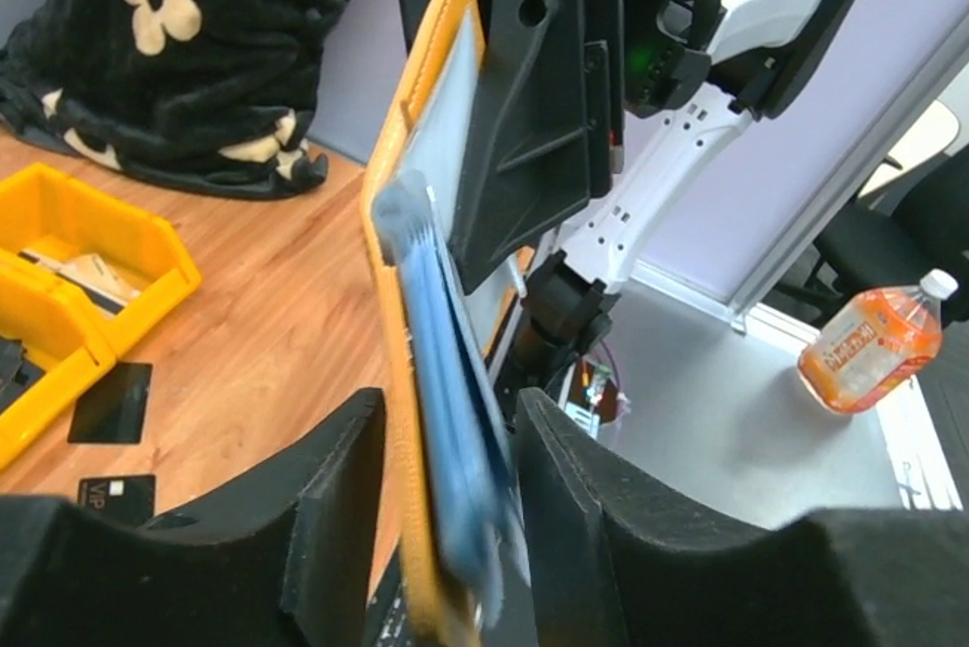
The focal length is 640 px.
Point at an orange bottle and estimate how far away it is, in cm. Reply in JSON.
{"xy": [877, 342], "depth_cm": 74.5}
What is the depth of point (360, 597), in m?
0.105
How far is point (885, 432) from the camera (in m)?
0.826
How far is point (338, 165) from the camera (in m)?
0.875
